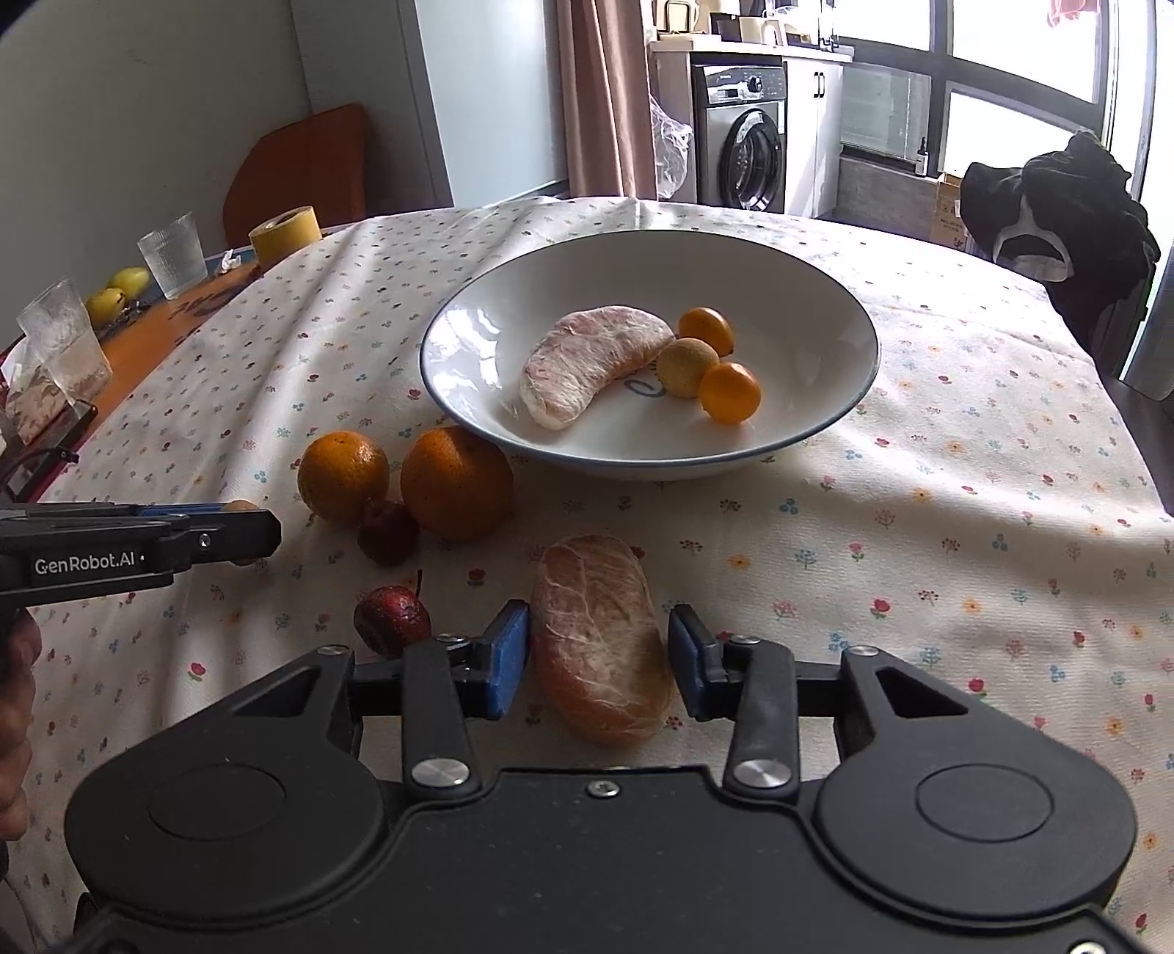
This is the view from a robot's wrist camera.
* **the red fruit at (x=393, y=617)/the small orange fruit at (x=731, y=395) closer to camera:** the red fruit
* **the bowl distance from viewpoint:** 24.8 centimeters
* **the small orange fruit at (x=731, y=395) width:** 2.5 centimeters
